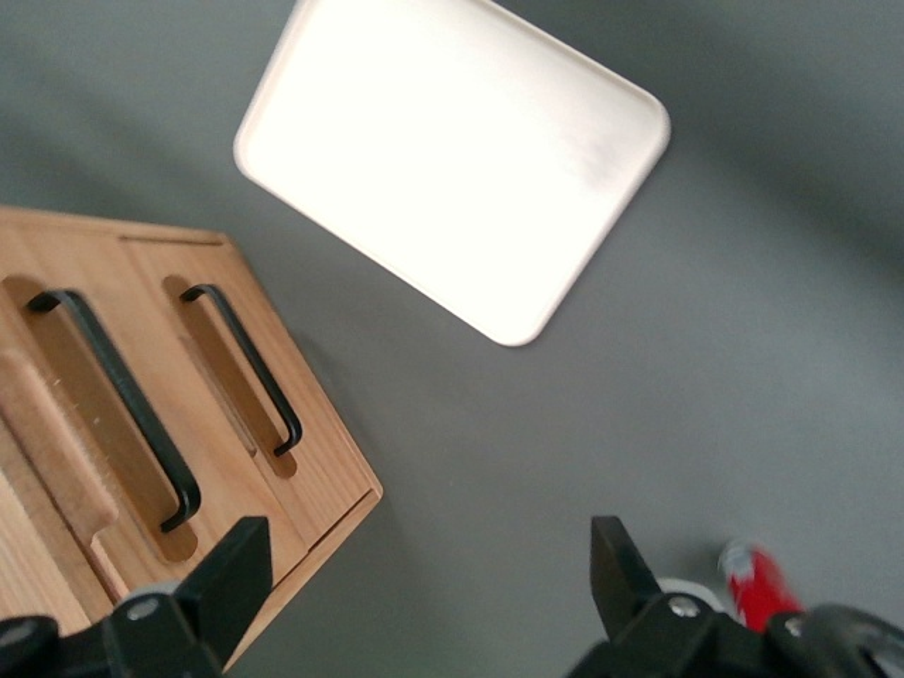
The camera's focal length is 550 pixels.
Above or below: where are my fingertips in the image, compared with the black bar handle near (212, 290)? below
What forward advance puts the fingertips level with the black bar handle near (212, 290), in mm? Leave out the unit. 335
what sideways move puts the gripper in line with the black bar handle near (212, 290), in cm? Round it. 21 to the left
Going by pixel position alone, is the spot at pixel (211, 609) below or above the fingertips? below
